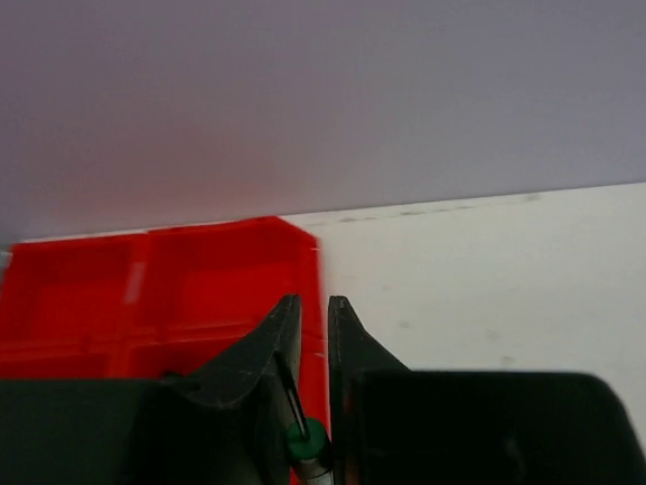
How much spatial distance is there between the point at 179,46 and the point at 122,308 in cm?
24.0

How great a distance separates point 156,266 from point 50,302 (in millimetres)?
143

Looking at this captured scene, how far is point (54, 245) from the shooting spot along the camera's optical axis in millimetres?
456

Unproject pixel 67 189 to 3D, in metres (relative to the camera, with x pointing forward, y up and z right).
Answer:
(0.497, 0.059, -0.288)

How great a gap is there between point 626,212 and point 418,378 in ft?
1.848

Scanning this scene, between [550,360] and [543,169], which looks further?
[543,169]

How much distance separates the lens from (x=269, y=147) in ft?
1.524

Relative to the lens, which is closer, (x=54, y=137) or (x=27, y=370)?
(x=27, y=370)

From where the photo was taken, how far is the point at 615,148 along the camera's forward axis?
1.538ft

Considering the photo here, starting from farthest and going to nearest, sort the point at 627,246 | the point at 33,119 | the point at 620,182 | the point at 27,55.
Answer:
the point at 620,182 > the point at 627,246 > the point at 33,119 > the point at 27,55

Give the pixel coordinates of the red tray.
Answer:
(104, 307)

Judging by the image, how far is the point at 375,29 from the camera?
0.367 m

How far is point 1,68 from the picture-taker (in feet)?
1.265

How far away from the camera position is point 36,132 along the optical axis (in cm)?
43.5

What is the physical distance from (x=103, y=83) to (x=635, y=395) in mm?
553

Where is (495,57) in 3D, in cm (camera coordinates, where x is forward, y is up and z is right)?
(38.6, 16.3, 15.2)

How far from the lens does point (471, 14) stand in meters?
0.356

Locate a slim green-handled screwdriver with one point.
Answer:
(303, 442)

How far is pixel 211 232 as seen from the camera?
1.475ft
